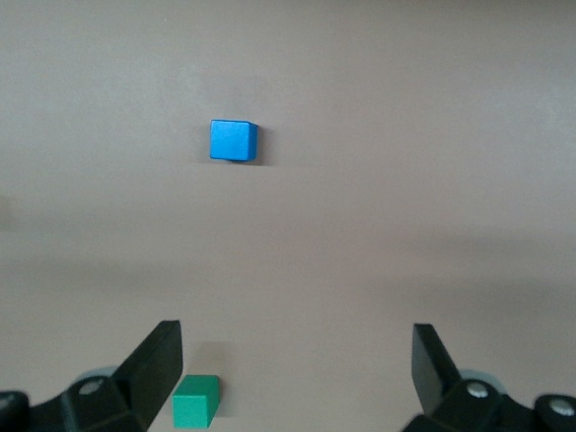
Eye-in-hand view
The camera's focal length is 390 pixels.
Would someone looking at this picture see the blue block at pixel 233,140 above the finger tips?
yes
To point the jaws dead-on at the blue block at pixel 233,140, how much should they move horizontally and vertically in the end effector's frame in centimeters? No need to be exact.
left by 10 cm; up by 8 cm
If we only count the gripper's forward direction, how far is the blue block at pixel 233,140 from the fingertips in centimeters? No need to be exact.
about 34 cm
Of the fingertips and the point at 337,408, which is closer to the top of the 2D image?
the fingertips
